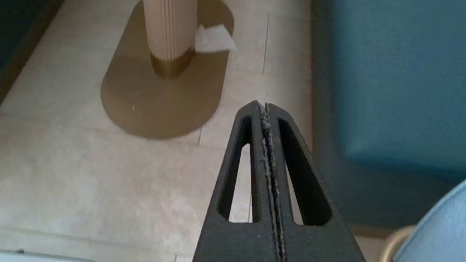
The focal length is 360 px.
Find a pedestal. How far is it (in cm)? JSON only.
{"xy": [169, 24], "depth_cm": 104.4}
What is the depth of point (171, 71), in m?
1.198
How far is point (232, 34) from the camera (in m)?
1.352
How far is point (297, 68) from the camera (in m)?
1.279
